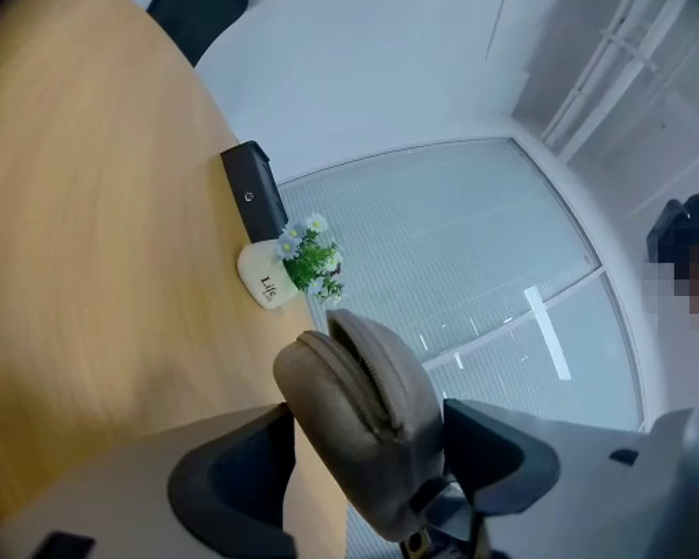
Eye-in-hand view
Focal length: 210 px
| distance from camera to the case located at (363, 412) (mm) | 76 |
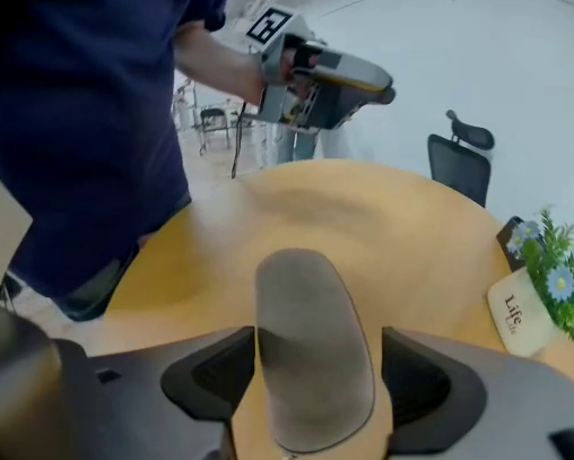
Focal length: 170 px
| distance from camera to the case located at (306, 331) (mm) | 79 |
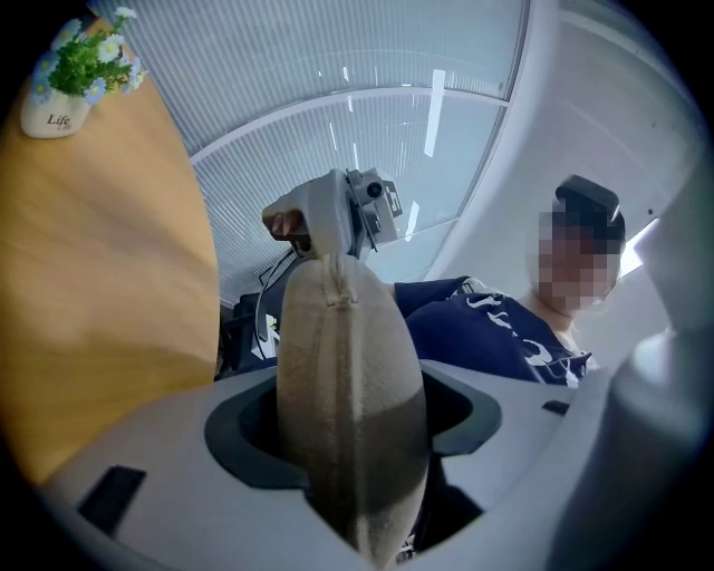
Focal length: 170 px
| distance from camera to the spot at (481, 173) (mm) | 1055 |
